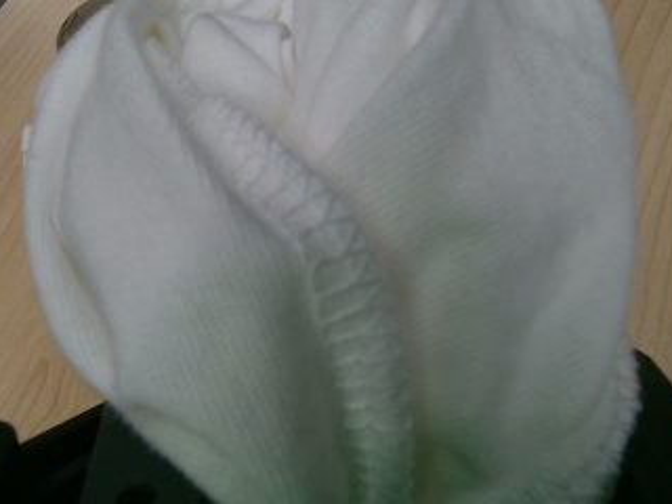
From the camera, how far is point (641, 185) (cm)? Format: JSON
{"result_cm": 16.6}
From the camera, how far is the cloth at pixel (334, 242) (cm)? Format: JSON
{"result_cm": 5.5}
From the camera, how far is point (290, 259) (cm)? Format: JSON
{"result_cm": 5.4}
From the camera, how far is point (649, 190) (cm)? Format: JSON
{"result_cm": 16.5}
